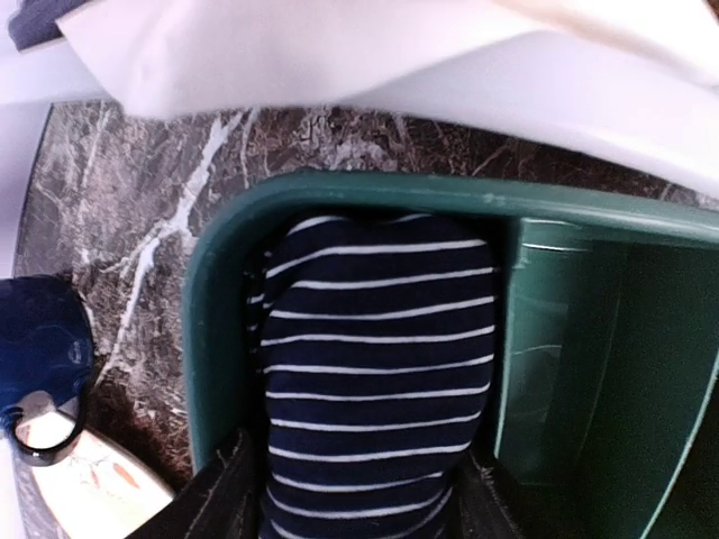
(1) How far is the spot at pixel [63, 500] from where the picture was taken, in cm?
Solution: 22
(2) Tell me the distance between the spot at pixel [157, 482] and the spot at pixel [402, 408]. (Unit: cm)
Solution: 17
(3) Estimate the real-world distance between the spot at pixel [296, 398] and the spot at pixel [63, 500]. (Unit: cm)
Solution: 32
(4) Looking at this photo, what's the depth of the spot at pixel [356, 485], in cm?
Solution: 7
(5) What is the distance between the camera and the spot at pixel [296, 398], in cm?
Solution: 8
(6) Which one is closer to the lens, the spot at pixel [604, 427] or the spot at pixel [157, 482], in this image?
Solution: spot at pixel [604, 427]
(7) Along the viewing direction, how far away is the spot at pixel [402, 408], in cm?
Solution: 7
